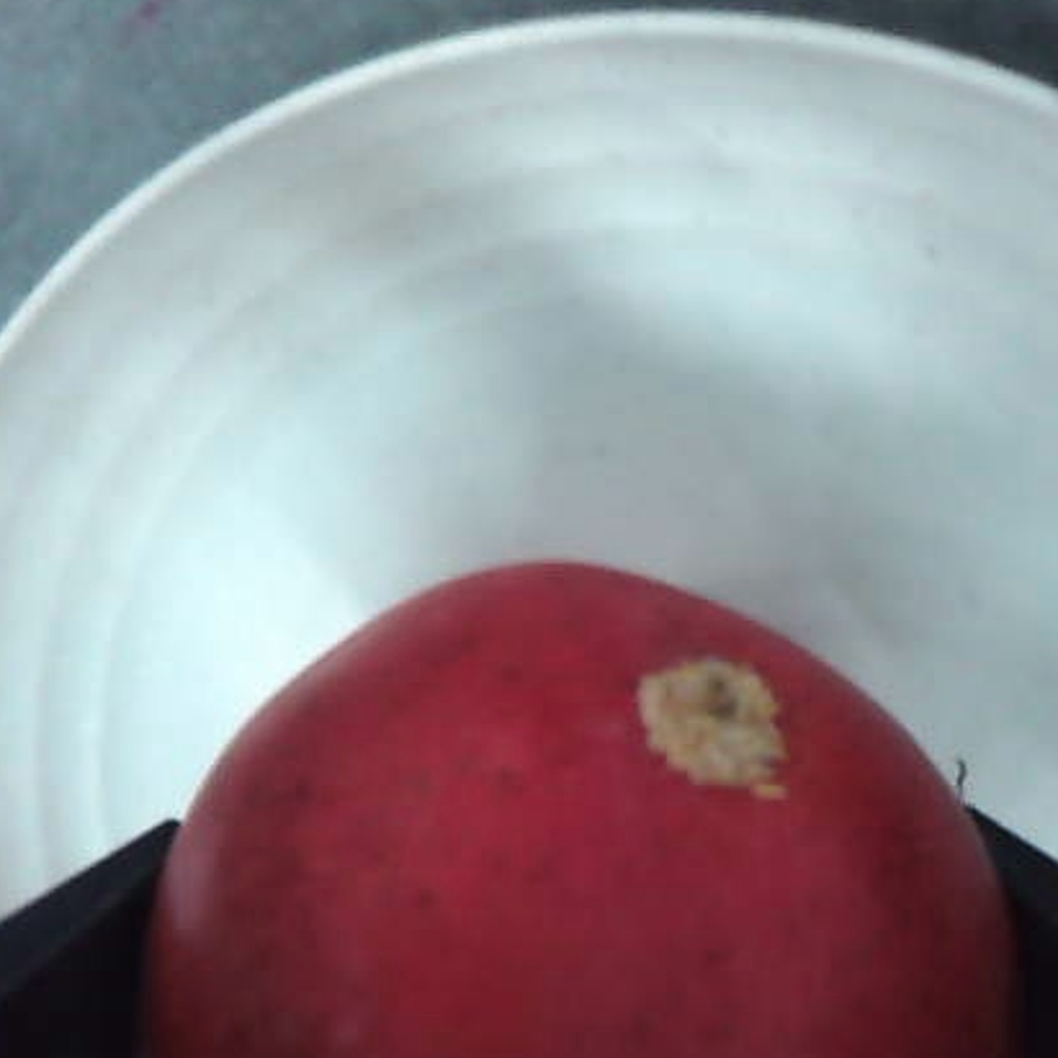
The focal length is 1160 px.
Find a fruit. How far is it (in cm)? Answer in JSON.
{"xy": [575, 894], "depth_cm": 7.6}
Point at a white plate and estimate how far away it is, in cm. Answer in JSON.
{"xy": [843, 333], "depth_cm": 12.7}
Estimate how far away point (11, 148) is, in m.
0.153
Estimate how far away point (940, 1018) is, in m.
0.081
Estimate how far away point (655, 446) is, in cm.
13.8
